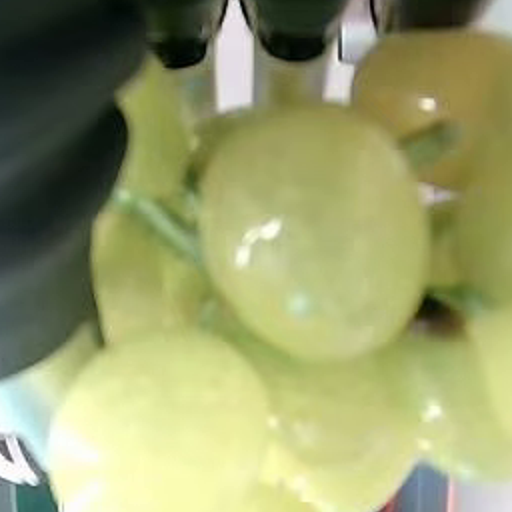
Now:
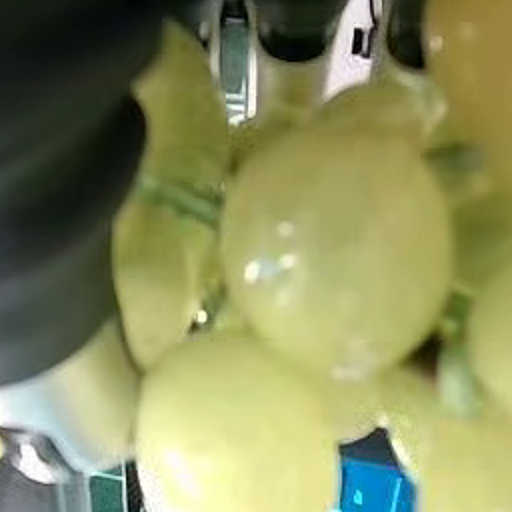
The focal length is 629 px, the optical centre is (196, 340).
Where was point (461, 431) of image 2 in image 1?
moved
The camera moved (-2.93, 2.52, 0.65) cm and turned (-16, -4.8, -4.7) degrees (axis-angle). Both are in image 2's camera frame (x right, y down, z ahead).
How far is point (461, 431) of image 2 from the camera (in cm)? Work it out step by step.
Match in image 1: it moved, so can't triangulate
Depth ~ 8.3 cm
